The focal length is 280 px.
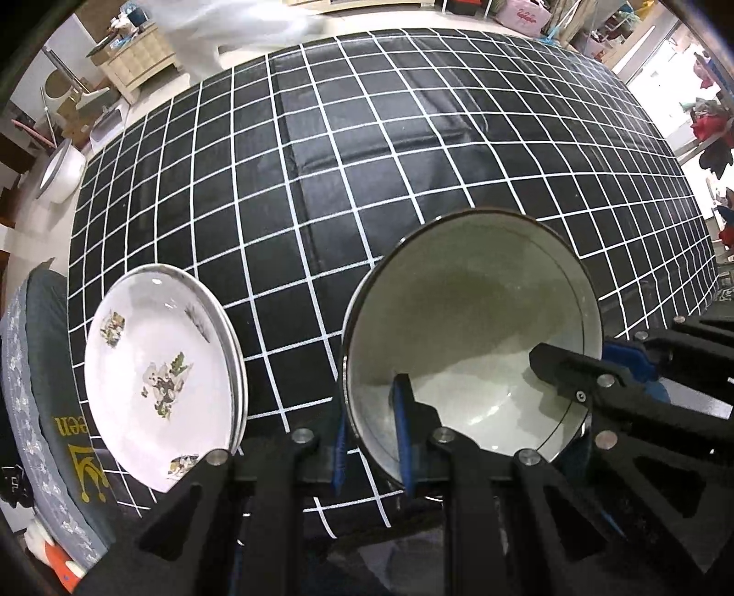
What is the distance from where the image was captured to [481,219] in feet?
0.39

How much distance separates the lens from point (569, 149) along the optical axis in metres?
0.24

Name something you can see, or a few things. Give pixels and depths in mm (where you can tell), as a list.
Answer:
- white grid (367, 161): 230 mm
- grey cushioned chair (41, 390)
- large white bowl (473, 330)

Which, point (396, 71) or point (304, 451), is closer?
point (304, 451)

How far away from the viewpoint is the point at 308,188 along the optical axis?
22.6 centimetres

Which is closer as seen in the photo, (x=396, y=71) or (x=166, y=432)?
(x=166, y=432)

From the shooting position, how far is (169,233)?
0.22 m

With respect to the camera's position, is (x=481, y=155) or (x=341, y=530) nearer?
(x=341, y=530)

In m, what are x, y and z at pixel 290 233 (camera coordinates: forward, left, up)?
(0.220, 0.066, 0.062)

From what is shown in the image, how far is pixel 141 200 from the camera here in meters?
0.23

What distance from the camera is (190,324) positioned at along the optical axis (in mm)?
189

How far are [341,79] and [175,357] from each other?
33.7 centimetres

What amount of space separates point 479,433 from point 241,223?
0.24 metres

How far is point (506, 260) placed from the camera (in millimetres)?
134

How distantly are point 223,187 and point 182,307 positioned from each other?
12.3 centimetres

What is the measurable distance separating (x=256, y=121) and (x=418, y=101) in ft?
0.58

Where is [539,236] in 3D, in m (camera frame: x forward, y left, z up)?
(0.119, -0.084, 0.036)

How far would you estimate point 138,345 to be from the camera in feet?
0.62
